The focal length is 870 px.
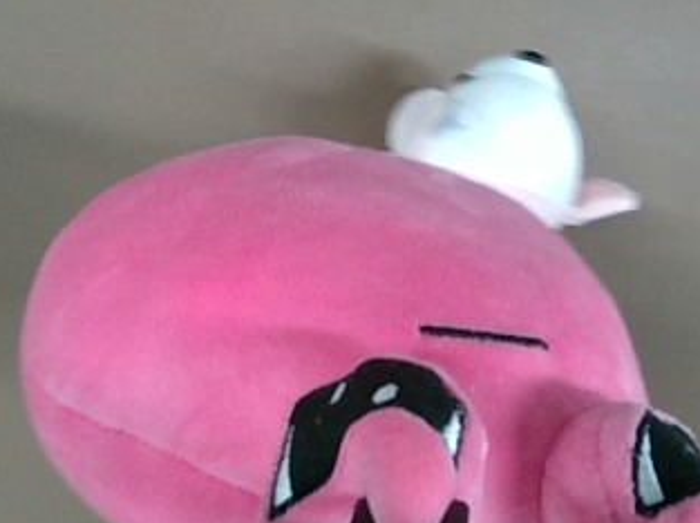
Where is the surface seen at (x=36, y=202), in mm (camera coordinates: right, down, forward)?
(-191, -37, 565)

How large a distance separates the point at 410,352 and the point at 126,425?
64 millimetres

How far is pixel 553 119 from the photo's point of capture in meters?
0.450

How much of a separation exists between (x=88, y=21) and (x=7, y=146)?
0.090 meters

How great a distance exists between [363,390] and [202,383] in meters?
0.044

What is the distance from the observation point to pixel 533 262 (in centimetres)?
20.7

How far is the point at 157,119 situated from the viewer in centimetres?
56.4

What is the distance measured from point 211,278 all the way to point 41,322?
0.042 meters

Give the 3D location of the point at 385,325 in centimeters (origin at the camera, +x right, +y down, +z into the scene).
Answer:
(0.8, 1.4, 19.6)

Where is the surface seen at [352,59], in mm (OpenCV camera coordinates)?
(3, -133, 574)

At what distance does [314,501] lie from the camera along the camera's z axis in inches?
6.18

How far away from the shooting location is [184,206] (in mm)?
218

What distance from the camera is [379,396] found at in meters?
0.165

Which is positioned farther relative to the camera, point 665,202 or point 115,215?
point 665,202

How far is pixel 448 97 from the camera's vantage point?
0.457 m

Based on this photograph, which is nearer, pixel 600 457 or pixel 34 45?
pixel 600 457

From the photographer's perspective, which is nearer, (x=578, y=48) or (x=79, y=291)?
(x=79, y=291)

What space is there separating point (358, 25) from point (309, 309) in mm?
405

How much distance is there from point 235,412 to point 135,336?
3.0 cm

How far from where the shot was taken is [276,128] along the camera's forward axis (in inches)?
22.74

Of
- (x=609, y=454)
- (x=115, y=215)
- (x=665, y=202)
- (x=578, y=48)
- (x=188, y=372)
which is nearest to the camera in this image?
(x=609, y=454)

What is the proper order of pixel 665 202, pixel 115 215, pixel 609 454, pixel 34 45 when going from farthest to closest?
pixel 665 202 → pixel 34 45 → pixel 115 215 → pixel 609 454

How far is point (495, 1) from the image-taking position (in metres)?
0.579
